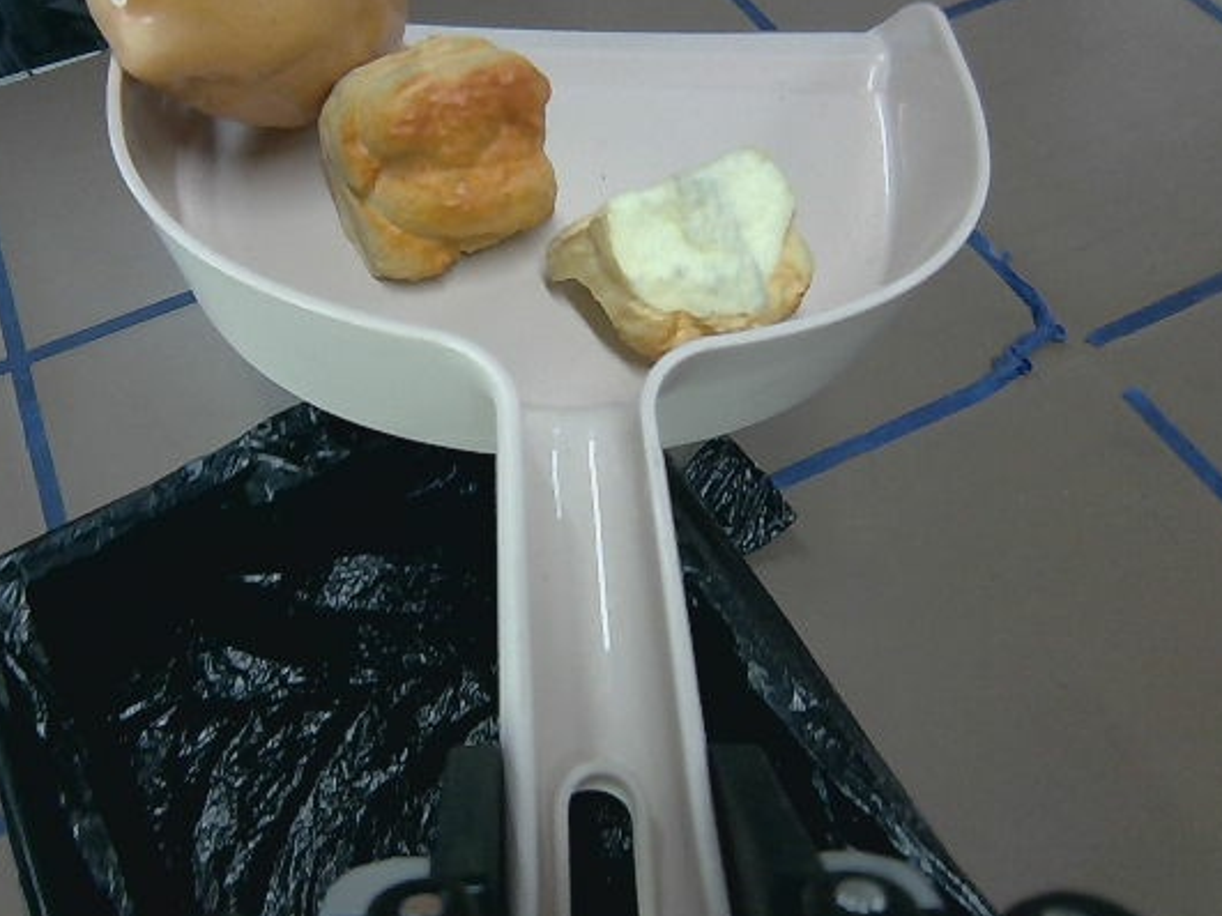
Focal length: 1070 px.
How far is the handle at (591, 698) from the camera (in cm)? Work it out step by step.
Actual span: about 2.7 cm
Edges: (499, 703), (695, 693)
Span in the image = sqrt((695 - 499)^2 + (703 - 693)^2) = 196 px
Depth = focal length * actual span / span in the image = 1070 * 2.7 / 196 = 14.7 cm
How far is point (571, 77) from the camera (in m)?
0.297
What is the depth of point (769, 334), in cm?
19.8
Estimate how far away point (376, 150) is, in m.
0.235
